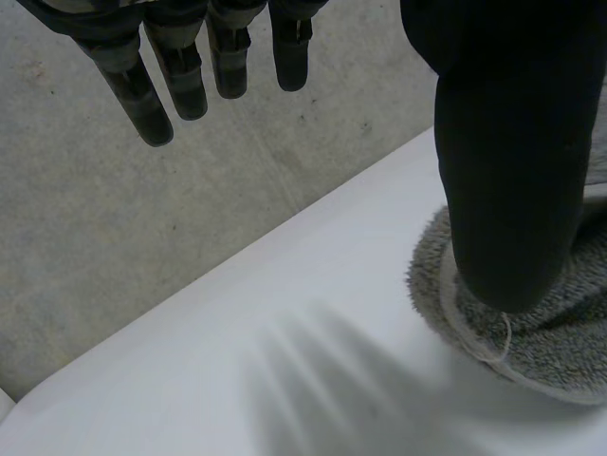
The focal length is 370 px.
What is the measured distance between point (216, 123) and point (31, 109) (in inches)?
10.98

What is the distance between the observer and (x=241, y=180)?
0.686 meters

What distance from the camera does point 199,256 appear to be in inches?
26.65

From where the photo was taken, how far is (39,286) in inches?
23.54

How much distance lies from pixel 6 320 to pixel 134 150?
0.338 metres

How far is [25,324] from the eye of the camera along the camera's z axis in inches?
23.52

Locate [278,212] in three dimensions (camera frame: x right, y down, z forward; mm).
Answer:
(-50, -36, 717)

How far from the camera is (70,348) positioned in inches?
24.53

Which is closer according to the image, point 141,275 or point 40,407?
point 40,407

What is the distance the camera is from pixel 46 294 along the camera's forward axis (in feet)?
1.977

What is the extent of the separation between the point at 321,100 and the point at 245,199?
0.793 feet

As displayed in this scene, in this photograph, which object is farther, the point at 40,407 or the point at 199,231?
the point at 199,231

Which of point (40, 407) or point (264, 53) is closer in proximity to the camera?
point (40, 407)

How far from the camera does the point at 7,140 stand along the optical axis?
0.561m

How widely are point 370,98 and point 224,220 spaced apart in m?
0.383

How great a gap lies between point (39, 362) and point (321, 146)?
2.030 feet

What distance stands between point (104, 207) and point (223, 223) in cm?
19.7

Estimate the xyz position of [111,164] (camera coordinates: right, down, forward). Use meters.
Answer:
(-0.319, -0.110, 0.611)

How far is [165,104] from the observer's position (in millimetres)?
626

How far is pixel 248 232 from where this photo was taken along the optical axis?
2.303 feet

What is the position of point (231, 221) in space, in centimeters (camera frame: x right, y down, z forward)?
(-13.4, -1.7, 68.9)
